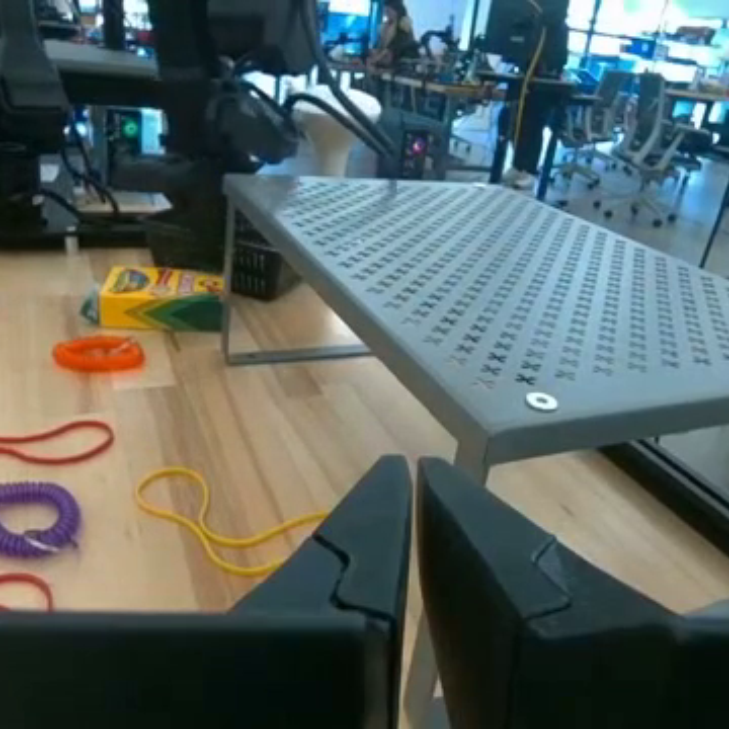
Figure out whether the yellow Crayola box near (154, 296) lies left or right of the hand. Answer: My answer: left.
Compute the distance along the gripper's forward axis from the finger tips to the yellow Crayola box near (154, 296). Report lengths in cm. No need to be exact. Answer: About 41 cm, forward only.
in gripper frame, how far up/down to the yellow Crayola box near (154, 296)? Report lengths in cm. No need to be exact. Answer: You'd move 7 cm down.
